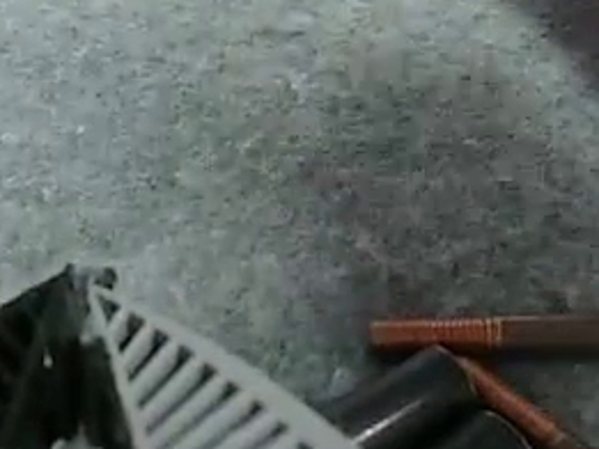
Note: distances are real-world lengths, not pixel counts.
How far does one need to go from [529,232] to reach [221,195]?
0.262ft

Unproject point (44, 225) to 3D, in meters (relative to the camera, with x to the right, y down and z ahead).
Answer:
(-0.071, 0.001, 0.283)

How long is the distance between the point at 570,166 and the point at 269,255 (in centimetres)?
8.4

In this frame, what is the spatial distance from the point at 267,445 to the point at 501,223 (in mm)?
185

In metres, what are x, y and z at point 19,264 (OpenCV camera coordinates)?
(-0.075, 0.011, 0.273)

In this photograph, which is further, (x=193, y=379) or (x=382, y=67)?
(x=382, y=67)

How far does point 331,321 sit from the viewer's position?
0.257 meters

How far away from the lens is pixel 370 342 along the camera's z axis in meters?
0.248

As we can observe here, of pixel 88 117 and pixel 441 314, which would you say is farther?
pixel 88 117

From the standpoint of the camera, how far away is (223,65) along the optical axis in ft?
1.073

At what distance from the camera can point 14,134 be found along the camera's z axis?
1.020 feet

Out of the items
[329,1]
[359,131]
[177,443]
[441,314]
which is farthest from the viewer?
[329,1]

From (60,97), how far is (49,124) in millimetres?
14

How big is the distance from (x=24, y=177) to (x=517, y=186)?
0.451 feet

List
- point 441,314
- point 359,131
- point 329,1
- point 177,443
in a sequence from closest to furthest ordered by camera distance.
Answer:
point 177,443, point 441,314, point 359,131, point 329,1

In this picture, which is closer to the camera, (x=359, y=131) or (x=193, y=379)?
(x=193, y=379)

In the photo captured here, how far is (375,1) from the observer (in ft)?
1.137

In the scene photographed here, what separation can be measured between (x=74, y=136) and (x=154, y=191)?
3.7cm

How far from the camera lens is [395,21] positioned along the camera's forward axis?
33.8 centimetres

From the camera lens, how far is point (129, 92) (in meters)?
0.321

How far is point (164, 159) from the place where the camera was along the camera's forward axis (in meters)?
0.299

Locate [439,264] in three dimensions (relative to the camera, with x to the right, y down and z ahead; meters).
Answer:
(0.034, 0.010, 0.268)

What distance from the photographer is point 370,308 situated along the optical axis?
0.259 m
